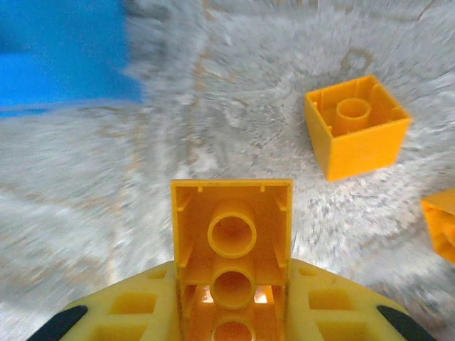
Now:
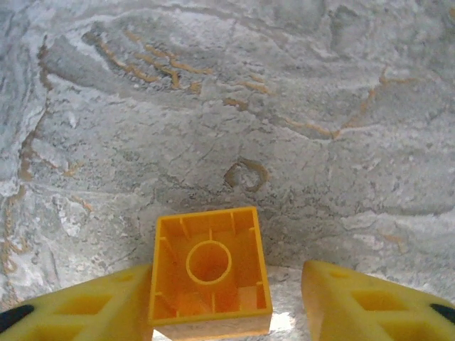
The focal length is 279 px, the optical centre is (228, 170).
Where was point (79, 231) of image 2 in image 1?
[240, 123]
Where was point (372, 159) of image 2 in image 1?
[448, 32]
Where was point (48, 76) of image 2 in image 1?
[209, 11]
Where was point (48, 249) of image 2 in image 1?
[219, 140]
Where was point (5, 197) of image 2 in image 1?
[185, 106]
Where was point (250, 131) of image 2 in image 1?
[356, 26]
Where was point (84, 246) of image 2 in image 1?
[244, 134]
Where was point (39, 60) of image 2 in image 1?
[202, 1]
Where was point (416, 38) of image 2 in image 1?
out of view
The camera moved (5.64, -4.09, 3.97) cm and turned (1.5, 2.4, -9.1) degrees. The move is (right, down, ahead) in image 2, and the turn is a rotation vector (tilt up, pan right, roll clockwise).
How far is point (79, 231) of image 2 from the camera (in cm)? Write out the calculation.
Match in image 1: (240, 123)
Lens distortion: small
Without the rotation = (240, 123) rotated by (-1.5, -2.4, 9.1) degrees = (235, 132)
Shift in x = 235 - 79 = 156 px
Pixels from centre = 235 - 228 = 7 px
Depth = (focal length · move right - pixels from centre · move ahead) / shift = (279 · 5.64 - 7 · 3.97) / 156 = (1573.56 - 27.79) / 156 = 1545.77 / 156 = 9.9 cm
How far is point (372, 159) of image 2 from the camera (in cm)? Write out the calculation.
Match in image 1: (448, 32)
Lens distortion: small
Without the rotation = (448, 32) rotated by (-1.5, -2.4, 9.1) degrees = (445, 79)
Shift in y = 79 - 159 = -80 px
Pixels from centre = 79 - 170 = -91 px
Depth = (focal length · move down - pixels from centre · move ahead) / shift = (279 · (-4.09) - (-91) · 3.97) / (-80) = (-1141.11 - (-361.27)) / (-80) = -779.84 / (-80) = 9.7 cm
